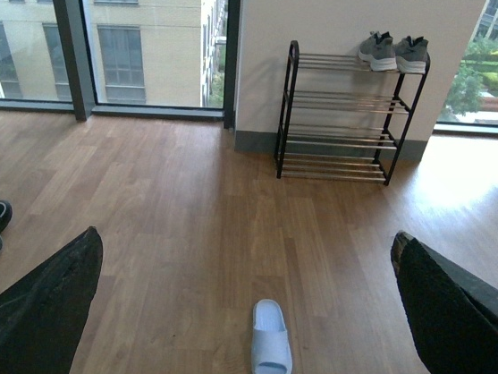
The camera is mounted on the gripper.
Q1. How broad is the grey knit sneaker near column 375, row 50 (inches)? No need to be exact. Say it as you would aloud.
A1. Five inches.

